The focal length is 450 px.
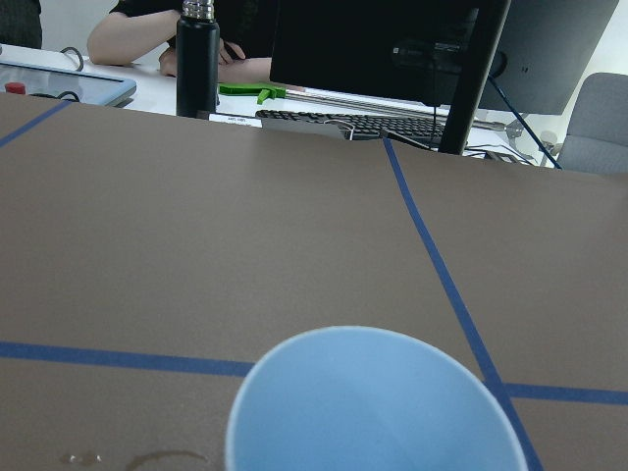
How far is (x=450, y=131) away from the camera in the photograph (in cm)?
65.5

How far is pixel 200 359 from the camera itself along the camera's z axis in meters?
0.24

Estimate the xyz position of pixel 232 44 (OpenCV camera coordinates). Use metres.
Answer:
(-0.195, -0.450, 1.075)

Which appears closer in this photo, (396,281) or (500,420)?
(500,420)

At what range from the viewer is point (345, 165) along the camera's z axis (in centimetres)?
50.7

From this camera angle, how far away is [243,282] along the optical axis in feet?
0.99

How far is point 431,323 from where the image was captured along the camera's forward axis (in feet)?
0.97

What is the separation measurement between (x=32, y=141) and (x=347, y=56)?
0.42 metres

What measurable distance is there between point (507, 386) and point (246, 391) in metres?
0.17

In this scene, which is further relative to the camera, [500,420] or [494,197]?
[494,197]

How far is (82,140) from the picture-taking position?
457 millimetres

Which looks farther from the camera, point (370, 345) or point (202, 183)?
point (202, 183)

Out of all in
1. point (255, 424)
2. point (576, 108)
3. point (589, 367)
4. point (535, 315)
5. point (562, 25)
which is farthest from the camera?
point (576, 108)

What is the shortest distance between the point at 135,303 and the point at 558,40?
2.394ft

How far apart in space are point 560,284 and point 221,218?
27.9cm

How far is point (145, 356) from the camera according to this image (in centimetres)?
23.6

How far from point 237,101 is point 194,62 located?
0.26 metres

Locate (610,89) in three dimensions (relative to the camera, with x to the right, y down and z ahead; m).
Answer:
(1.042, -0.507, 1.583)

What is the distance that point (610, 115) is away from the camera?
1612mm

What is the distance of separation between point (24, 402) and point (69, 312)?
0.199ft

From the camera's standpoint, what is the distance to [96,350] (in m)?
0.23

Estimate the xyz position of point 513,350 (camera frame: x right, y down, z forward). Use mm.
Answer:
(126, 74, 286)

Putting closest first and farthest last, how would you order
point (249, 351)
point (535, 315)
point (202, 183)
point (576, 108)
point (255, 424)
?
point (255, 424) → point (249, 351) → point (535, 315) → point (202, 183) → point (576, 108)
